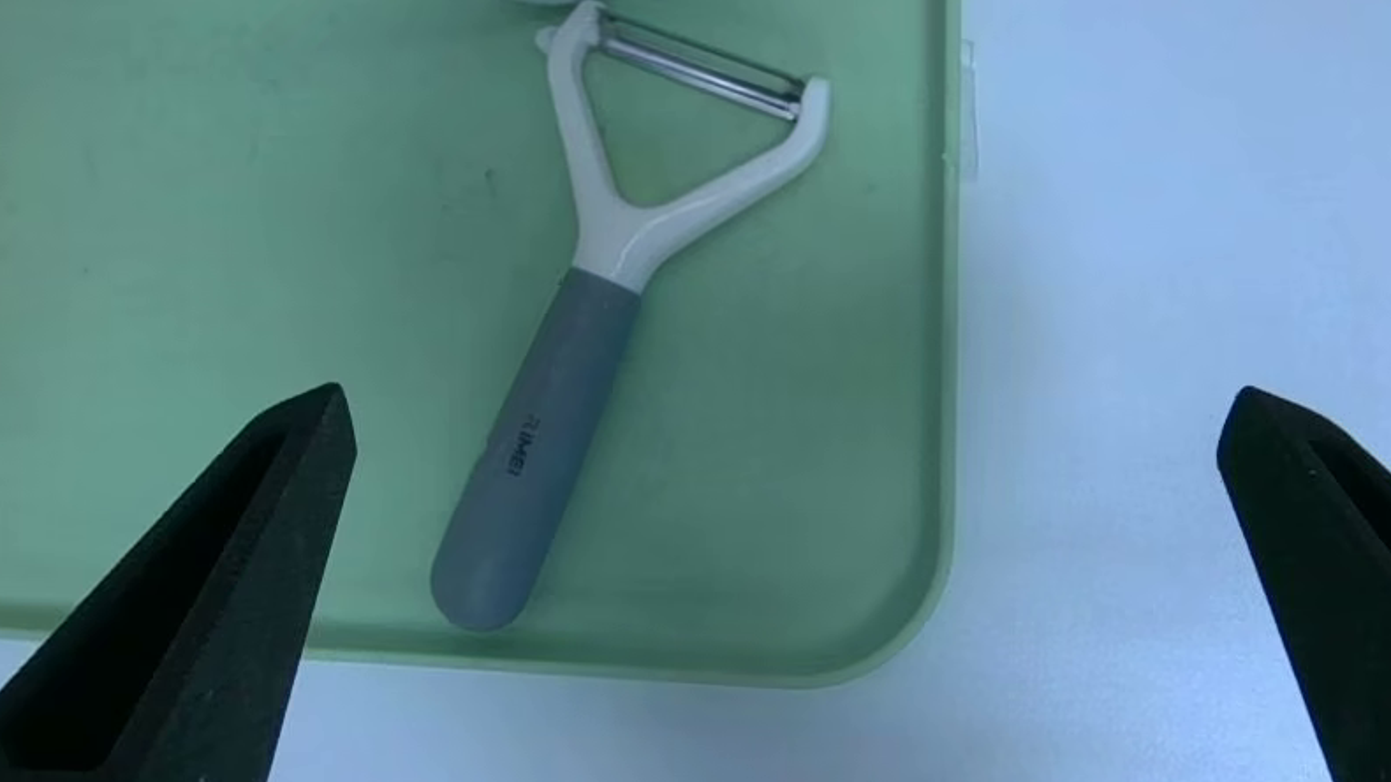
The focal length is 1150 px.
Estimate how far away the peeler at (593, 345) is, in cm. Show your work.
True size ~ 14.0 cm
Edge pixels: (497, 628), (697, 43)
Apparent size = sqrt((697 - 497)**2 + (628 - 43)**2) = 618 px
Depth = focal length * true size / apparent size = 1150 * 14.0 / 618 = 26.1 cm
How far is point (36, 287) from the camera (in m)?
0.306
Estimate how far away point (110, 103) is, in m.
0.298
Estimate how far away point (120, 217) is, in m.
0.299
